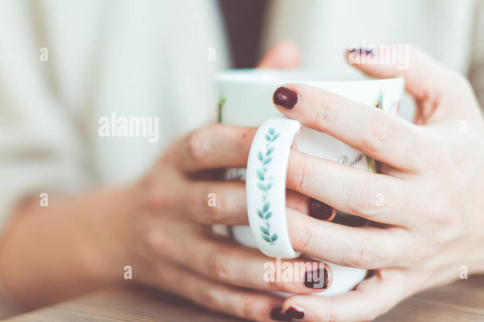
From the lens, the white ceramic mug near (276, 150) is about 39.4cm away.
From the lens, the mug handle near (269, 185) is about 39.5cm away.
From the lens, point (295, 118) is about 40.6cm away.
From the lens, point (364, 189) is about 41.1cm away.
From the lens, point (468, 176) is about 44.5cm away.
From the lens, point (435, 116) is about 46.0cm away.
